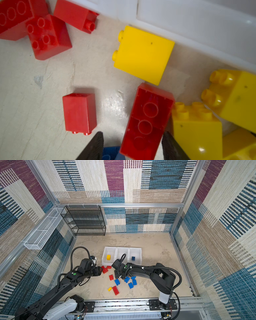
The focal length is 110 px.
**Now determine: the spot at <57, 144> or the spot at <143, 56>, which is farther from the camera?**
The spot at <57, 144>.

**For this image, determine the depth of the red brick @ <147, 115>.**
0.097 m.

**Seen from the camera, which is farther off, the spot at <127, 105> or the spot at <140, 63>?**
The spot at <127, 105>.

**Is the spot at <192, 84> less than 0.14 m from the camera?**
Yes.

